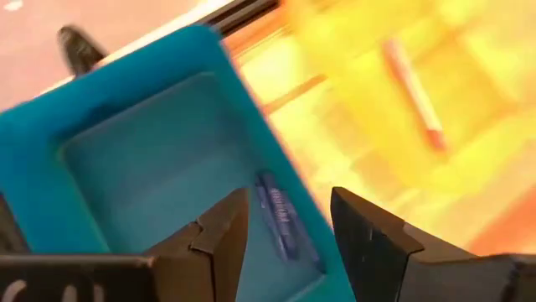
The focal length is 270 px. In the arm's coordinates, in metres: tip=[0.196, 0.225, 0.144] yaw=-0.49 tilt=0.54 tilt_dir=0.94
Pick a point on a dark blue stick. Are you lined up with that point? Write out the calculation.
Dark blue stick: at (278, 220)
Spot straight below the gripper: (268, 202)
Offset right in the picture ~ 0.010 m
Offset up in the picture ~ -0.016 m
Picture right, in the arm's axes = (cos(yaw), sin(yaw)) = (cos(-0.49), sin(-0.49)) = (0.882, -0.471)
Picture up, in the arm's axes = (-sin(yaw), cos(yaw)) = (0.471, 0.882)
Move = offset right * picture right + offset up * picture up = 0.010 * (0.882, -0.471) + (-0.016) * (0.471, 0.882) = (0.001, -0.019) m
Target = tip + move = (0.196, 0.225) + (0.001, -0.019) = (0.197, 0.206) m
Length of the move = sqrt(0.001**2 + (-0.019)**2) = 0.019 m
Lined up (within 0.02 m)? 0.019 < 0.02, so yes
